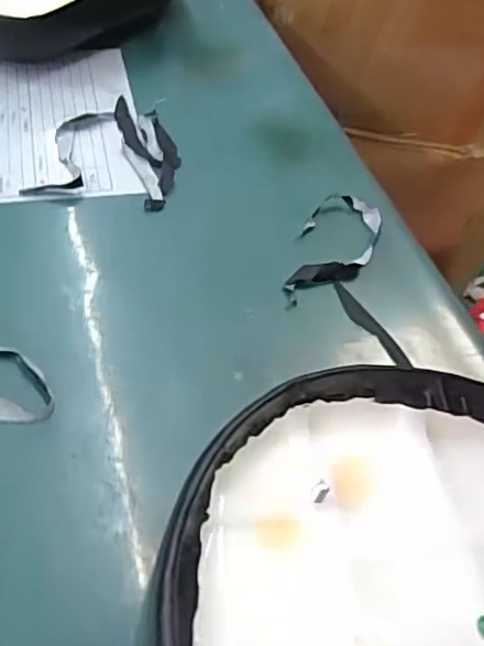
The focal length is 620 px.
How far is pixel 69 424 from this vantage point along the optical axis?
374mm

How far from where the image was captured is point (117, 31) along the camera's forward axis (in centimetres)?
58.2

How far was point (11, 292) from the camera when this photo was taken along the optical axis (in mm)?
412

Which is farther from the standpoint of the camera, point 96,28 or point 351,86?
point 351,86

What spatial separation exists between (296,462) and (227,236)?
200 mm

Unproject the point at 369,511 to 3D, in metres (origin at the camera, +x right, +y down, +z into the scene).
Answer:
(0.056, 0.083, 0.334)

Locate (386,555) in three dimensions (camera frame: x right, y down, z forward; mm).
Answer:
(61, 100, 327)

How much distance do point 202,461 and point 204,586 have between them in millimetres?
50

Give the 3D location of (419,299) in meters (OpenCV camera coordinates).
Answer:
(0.123, -0.023, 0.484)

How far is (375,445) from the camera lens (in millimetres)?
346

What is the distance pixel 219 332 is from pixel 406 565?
0.170 meters

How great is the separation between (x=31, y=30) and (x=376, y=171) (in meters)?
0.538

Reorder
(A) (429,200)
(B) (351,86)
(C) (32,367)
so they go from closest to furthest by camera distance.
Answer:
(C) (32,367) < (B) (351,86) < (A) (429,200)

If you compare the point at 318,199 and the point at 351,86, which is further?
the point at 351,86

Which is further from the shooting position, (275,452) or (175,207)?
(175,207)

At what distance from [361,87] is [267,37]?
17.6 centimetres

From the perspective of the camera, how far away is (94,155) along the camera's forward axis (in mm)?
495

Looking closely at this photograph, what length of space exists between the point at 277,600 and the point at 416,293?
0.253m

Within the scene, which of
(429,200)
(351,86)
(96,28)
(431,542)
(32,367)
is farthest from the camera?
(429,200)

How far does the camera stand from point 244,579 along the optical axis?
0.308 m

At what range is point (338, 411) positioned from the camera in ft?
1.143

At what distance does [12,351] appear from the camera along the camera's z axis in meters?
0.387

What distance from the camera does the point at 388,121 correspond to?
2.737 ft
